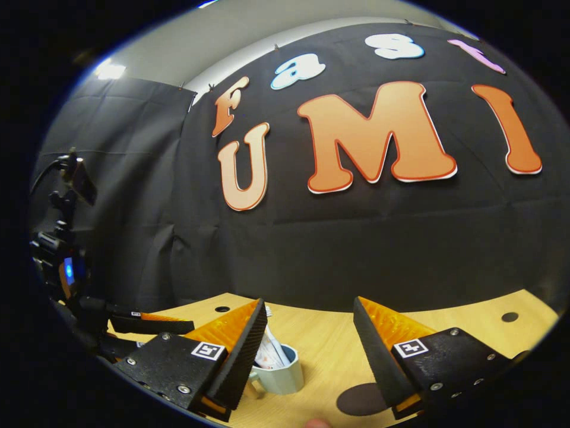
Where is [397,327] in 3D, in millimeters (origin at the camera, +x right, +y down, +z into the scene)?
(64, 76, 78)

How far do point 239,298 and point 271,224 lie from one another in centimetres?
36.7

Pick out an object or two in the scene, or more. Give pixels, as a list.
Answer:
- cup (279, 374)
- dark round coaster (361, 399)

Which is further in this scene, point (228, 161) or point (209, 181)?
point (209, 181)

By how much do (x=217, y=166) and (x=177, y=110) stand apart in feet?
2.19

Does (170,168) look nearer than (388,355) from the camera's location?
No

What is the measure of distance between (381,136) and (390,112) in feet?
0.27

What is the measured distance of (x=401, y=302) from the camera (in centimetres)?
35.9

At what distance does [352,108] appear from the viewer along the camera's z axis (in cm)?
40.0

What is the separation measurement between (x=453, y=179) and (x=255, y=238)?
60.7 centimetres

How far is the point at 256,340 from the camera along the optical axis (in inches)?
3.90

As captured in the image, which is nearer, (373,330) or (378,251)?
(373,330)

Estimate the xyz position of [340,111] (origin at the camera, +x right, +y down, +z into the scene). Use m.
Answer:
(0.137, -0.310, 0.421)

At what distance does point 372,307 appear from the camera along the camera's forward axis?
11.1 centimetres

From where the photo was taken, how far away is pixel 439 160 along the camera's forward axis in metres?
0.29

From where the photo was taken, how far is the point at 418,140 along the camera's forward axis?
31.3 cm

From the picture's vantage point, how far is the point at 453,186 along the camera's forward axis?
0.28m

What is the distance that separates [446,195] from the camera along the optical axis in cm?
29.3
